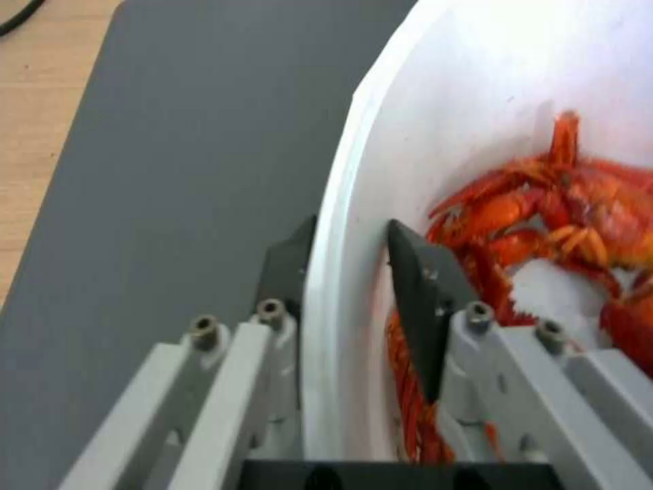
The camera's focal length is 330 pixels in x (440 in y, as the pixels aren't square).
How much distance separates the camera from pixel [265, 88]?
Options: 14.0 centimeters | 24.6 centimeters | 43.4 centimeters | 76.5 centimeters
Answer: 24.6 centimeters
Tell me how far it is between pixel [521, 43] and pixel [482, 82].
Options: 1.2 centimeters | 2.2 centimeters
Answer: 2.2 centimeters
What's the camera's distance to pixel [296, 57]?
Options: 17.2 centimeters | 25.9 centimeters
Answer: 25.9 centimeters
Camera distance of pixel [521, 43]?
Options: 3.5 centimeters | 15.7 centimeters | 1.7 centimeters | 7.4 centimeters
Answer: 15.7 centimeters
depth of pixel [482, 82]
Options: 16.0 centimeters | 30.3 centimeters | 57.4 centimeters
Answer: 16.0 centimeters
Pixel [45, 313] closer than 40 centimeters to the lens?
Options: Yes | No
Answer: Yes
